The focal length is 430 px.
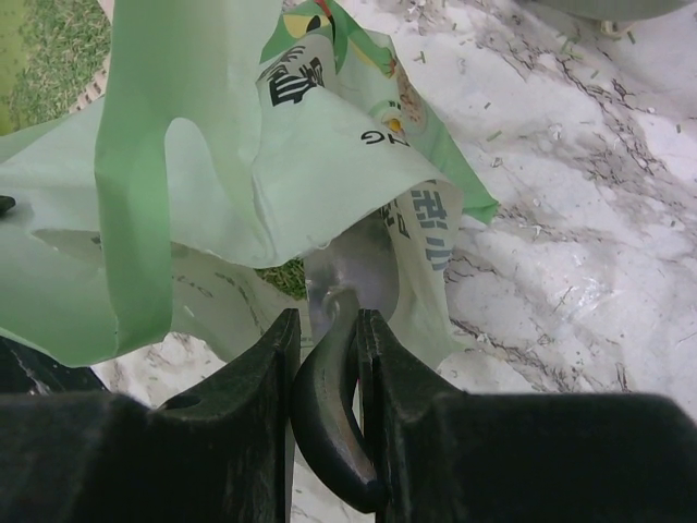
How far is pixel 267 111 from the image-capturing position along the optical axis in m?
0.154

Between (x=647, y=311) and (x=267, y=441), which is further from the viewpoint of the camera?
(x=647, y=311)

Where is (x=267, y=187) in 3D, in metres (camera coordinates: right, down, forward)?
(-0.027, -0.025, 0.141)

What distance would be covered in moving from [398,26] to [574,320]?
0.264m

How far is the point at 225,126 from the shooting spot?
14.4 cm

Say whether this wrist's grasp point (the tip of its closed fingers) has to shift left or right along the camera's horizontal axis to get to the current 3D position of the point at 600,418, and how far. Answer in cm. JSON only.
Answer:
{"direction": "right", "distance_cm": 2.6}

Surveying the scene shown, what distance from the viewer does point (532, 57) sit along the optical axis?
12.24 inches

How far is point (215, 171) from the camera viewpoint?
0.139 metres

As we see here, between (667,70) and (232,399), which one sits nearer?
(232,399)

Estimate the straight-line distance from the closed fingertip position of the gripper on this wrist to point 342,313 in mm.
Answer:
5

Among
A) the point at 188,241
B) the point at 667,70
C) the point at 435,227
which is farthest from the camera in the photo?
the point at 667,70

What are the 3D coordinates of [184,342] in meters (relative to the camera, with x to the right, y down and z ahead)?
(-0.162, 0.077, 0.416)

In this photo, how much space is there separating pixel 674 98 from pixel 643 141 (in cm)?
3.2

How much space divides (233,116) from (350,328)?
0.271ft

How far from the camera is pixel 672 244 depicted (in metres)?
0.289

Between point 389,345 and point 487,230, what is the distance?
244 millimetres

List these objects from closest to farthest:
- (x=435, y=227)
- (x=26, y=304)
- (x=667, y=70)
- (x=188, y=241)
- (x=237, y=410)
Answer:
(x=237, y=410), (x=26, y=304), (x=188, y=241), (x=435, y=227), (x=667, y=70)

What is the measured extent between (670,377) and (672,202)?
0.396 ft

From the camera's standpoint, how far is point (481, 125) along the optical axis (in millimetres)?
324

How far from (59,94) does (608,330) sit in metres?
0.553

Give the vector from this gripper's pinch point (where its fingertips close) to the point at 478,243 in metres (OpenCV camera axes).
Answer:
(0.105, -0.033, 0.179)

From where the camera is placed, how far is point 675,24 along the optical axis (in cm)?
28.3

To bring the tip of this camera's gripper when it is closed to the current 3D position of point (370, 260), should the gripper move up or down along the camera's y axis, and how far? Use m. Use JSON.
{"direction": "up", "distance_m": 0.019}

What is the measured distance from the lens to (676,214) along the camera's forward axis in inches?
11.34

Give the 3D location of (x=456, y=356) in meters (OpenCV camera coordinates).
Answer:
(0.084, 0.073, 0.337)

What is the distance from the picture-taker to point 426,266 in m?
0.174

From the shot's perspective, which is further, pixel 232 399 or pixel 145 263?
pixel 145 263
